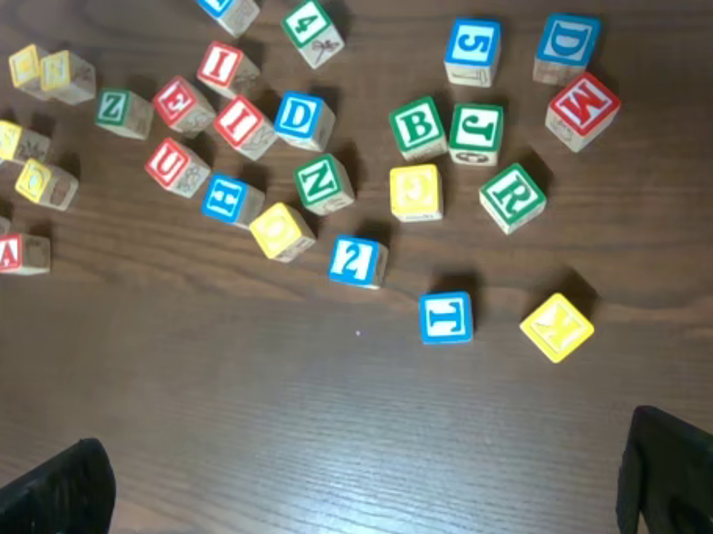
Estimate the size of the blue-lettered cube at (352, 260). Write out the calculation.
True span ≈ 3.6 cm
Opposite edges: (330, 256), (384, 267)
Span in pixels = sqrt((384 - 330)^2 + (267 - 256)^2) = 55 px
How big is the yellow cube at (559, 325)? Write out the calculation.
True span ≈ 3.0 cm
Opposite edges: (538, 347), (576, 309)
Span in pixels = sqrt((576 - 538)^2 + (347 - 309)^2) = 54 px
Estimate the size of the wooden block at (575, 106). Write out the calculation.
True span ≈ 3.4 cm
Opposite edges: (561, 92), (601, 131)
Span in pixels = sqrt((601 - 561)^2 + (131 - 92)^2) = 56 px
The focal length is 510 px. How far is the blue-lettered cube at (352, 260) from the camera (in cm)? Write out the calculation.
Depth = focal length * true span / span in pixels = 510 * 3.6 / 55 = 33.4 cm
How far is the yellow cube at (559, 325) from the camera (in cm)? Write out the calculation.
Depth = focal length * true span / span in pixels = 510 * 3.0 / 54 = 28.3 cm
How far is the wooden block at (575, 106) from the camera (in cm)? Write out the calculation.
Depth = focal length * true span / span in pixels = 510 * 3.4 / 56 = 31.0 cm
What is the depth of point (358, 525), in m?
0.349
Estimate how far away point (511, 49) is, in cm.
34.5
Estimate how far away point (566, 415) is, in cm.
31.6
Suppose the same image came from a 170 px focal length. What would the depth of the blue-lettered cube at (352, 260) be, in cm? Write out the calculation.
Depth = focal length * true span / span in pixels = 170 * 3.6 / 55 = 11.1 cm
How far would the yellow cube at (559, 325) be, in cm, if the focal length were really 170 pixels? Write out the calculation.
Depth = focal length * true span / span in pixels = 170 * 3.0 / 54 = 9.4 cm
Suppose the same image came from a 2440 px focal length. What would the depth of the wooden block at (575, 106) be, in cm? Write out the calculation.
Depth = focal length * true span / span in pixels = 2440 * 3.4 / 56 = 148.1 cm
